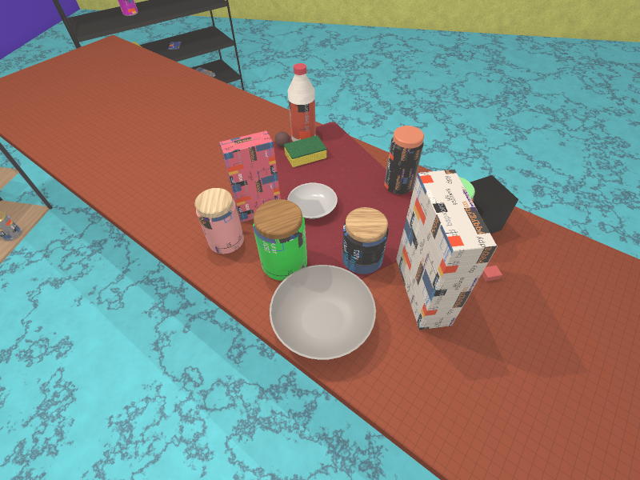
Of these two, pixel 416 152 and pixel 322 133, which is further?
pixel 322 133

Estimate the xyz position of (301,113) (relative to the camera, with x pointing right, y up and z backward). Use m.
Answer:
(-0.046, 0.308, -0.898)

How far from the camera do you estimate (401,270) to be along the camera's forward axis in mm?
701

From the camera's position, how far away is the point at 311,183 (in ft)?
2.744

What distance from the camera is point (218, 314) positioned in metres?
1.324

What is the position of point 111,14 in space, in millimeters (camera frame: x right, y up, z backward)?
(-943, 1019, -1674)

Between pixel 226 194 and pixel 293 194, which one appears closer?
pixel 226 194

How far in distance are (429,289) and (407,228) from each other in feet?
0.397

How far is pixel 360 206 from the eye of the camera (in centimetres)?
82.3

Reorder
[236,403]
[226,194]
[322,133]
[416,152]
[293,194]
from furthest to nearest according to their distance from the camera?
[236,403], [322,133], [293,194], [416,152], [226,194]

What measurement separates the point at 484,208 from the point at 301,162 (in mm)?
434

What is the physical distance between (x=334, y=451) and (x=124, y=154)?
98.9cm

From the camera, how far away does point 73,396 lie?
3.774 ft

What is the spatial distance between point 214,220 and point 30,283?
121.0 cm

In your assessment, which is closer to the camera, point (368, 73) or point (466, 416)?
point (466, 416)

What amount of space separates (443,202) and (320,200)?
1.179 ft

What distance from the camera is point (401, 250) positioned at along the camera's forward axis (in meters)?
0.687

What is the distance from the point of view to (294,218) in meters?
0.615

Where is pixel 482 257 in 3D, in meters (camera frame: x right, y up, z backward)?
(0.212, -0.022, -0.482)

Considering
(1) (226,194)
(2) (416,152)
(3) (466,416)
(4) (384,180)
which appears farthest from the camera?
(4) (384,180)

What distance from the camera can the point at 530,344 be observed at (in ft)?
2.017

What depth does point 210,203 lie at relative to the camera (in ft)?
2.181

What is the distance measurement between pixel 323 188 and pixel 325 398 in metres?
0.676
